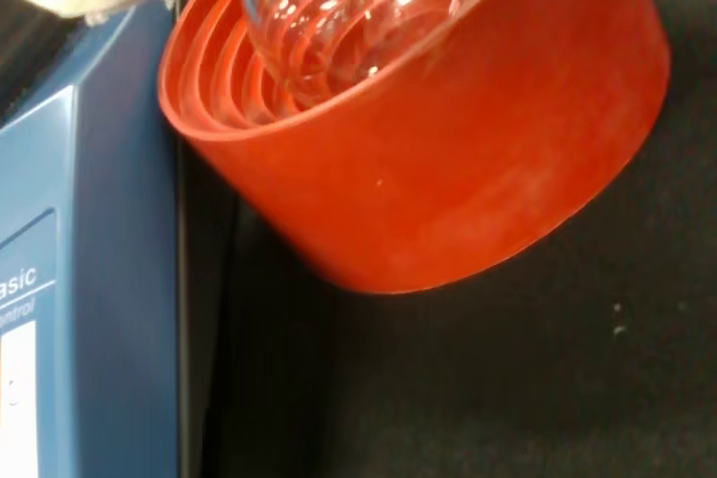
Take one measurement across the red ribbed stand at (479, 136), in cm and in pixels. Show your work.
Actual size: about 8.6 cm
Endpoints: (184, 136), (646, 136)
Size in the image = 646 - 184 = 462 px
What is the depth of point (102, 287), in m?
0.142
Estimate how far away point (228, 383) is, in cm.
18.2
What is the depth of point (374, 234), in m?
0.154
